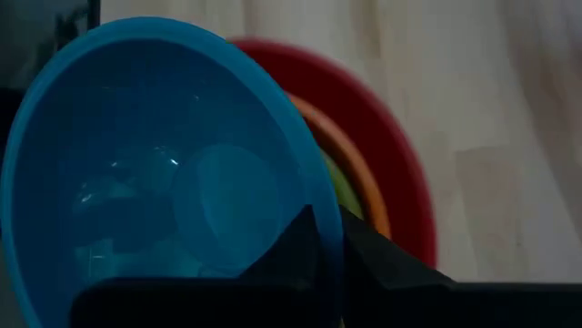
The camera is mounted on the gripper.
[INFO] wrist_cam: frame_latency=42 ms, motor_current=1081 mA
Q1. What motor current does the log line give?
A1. The log line gives a motor current of 1081 mA.

Q2. Looking at this photo, what's the depth of the blue bowl @ (164, 182), in metres?
A2. 0.149 m

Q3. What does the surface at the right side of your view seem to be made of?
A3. Wood

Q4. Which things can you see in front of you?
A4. I can see a blue bowl, red, orange and green bowls partly hidden behind it, a light wooden surface, and my dark gripper.

Q5. How much distance separates the camera from the spot at (291, 87), in metres?
A5. 0.203 m

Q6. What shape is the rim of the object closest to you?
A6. Rounded, like an oval

